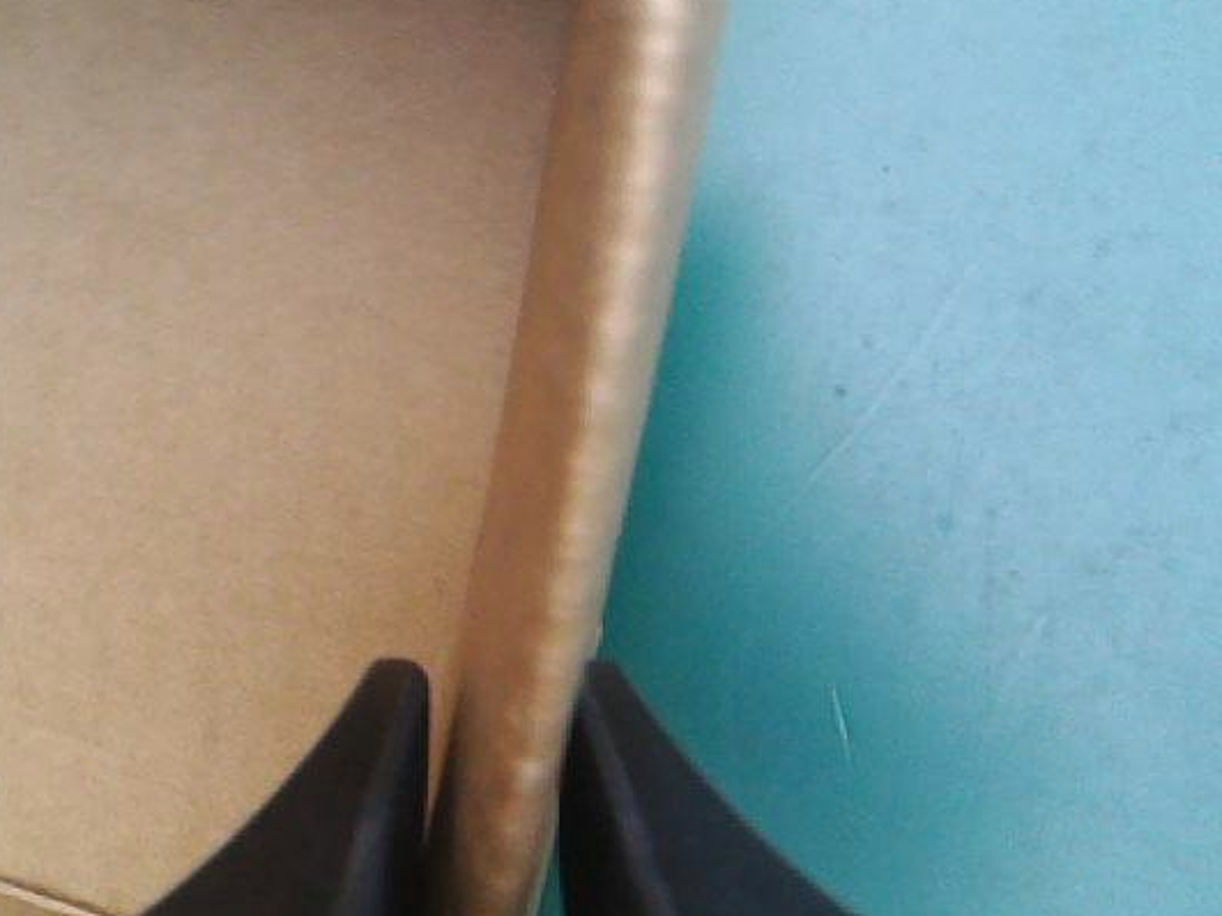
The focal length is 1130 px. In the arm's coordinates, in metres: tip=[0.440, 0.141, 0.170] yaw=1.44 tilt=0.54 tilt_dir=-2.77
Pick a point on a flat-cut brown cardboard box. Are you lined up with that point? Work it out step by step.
Flat-cut brown cardboard box: at (8, 647)
Spot straight below the gripper: (616, 676)
Offset right in the image ≈ -0.115 m
Offset up in the image ≈ 0.001 m
Image right, in the arm's axes = (cos(yaw), sin(yaw)) = (cos(1.44), sin(1.44)) = (0.130, 0.991)
Image up, in the arm's axes = (-sin(yaw), cos(yaw)) = (-0.991, 0.130)
Move = offset right × image right + offset up × image up = -0.115 × (0.130, 0.991) + 0.001 × (-0.991, 0.130) = (-0.016, -0.114) m
New position = tip + move = (0.440, 0.141) + (-0.016, -0.114) = (0.424, 0.027) m
Distance to move = √((-0.016)² + (-0.114)²) = 0.115 m
Lined up (within 0.02 m)? 0.115 ≥ 0.02, so no
